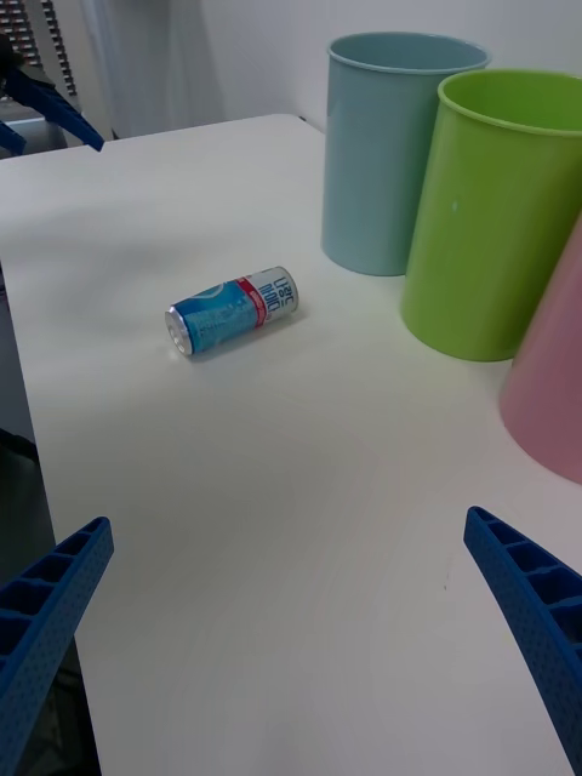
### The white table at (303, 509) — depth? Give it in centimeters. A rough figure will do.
37 cm.

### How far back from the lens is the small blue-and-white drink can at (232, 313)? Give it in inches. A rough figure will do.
The depth is 18 in.

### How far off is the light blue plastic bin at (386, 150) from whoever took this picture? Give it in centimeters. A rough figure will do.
Roughly 47 cm.

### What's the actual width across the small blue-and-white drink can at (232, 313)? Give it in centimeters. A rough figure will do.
5 cm

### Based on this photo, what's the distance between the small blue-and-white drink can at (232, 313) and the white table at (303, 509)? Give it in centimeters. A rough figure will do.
Just about 21 cm.

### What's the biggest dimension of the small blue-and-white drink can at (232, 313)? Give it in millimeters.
Estimated 139 mm.

